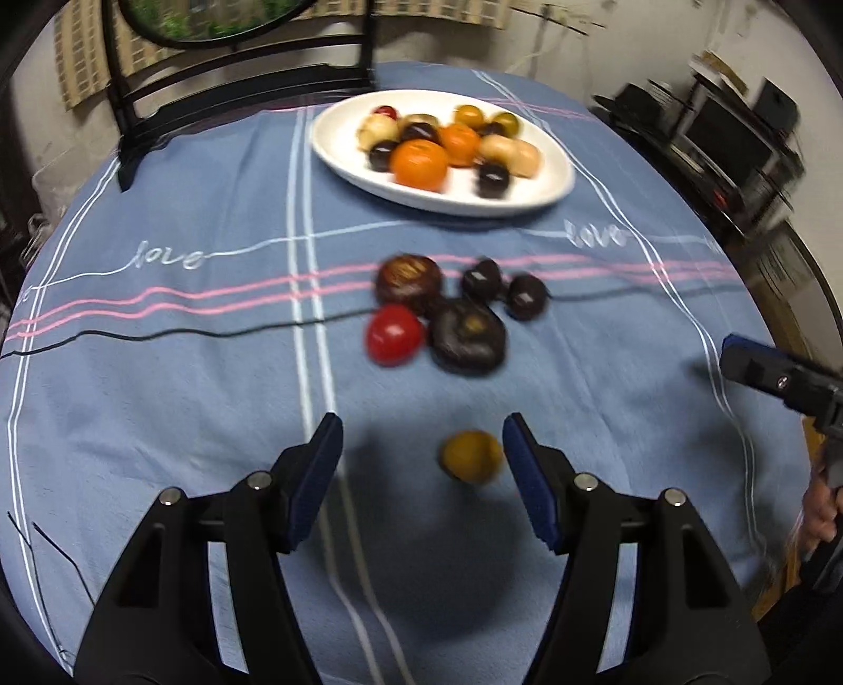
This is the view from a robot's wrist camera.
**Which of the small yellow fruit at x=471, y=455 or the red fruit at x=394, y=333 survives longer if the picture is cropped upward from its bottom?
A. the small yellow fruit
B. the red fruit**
B

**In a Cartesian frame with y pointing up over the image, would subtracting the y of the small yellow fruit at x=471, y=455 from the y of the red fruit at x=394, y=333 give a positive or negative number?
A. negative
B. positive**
B

